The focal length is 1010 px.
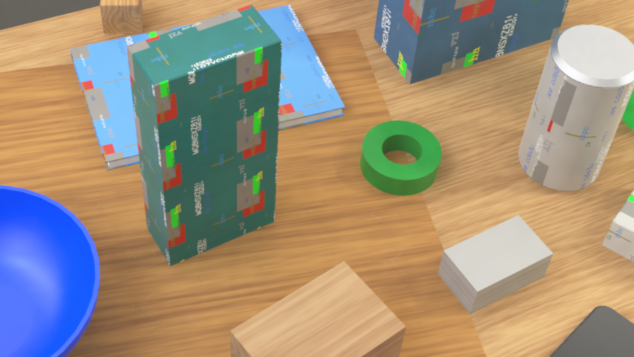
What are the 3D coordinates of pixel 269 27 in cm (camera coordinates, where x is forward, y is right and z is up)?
(63.4, -3.0, 9.4)

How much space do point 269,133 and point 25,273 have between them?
20.1 centimetres

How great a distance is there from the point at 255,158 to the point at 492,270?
18.5cm

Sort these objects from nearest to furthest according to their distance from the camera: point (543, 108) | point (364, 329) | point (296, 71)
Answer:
1. point (364, 329)
2. point (543, 108)
3. point (296, 71)

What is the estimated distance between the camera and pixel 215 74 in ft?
2.024

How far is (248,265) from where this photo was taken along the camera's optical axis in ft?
2.423

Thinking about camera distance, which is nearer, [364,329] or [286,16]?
[364,329]

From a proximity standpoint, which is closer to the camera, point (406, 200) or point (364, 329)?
point (364, 329)

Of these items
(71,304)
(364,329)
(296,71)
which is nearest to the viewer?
(364,329)

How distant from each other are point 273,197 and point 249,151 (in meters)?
0.064

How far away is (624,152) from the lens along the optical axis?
83.5cm

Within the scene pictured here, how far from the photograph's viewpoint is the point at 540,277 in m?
0.744

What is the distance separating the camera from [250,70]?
2.072 ft

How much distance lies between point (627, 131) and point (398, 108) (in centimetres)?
19.3

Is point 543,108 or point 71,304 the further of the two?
point 543,108

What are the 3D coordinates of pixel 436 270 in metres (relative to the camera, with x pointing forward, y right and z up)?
(0.745, 0.088, -0.067)

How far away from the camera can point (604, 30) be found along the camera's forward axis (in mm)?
746

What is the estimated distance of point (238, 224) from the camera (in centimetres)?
74.2

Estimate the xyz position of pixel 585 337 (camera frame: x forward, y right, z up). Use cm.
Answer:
(70.6, 18.7, -11.1)

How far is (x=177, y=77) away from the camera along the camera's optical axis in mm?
602

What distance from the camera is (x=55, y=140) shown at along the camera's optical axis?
807 millimetres

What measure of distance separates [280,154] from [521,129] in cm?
20.4

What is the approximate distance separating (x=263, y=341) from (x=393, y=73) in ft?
1.077
